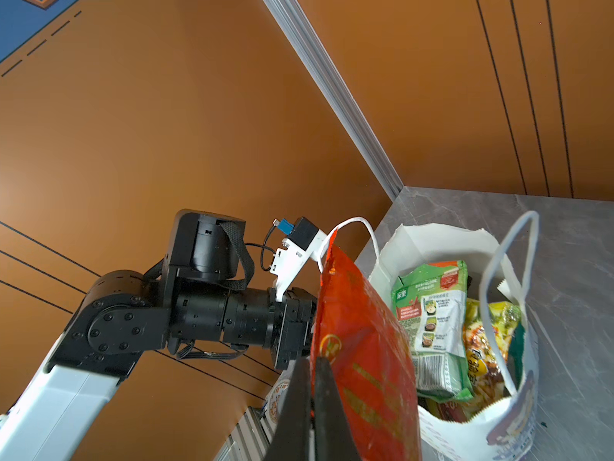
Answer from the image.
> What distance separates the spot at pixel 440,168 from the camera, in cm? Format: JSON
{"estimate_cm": 65.3}
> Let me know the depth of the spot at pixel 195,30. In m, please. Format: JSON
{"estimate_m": 0.492}
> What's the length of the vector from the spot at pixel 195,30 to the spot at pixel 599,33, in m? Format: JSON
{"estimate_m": 0.619}
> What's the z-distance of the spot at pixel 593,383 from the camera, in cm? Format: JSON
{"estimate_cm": 34.4}
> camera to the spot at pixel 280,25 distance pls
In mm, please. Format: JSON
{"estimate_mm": 568}
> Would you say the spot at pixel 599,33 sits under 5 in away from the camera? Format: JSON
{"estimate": false}
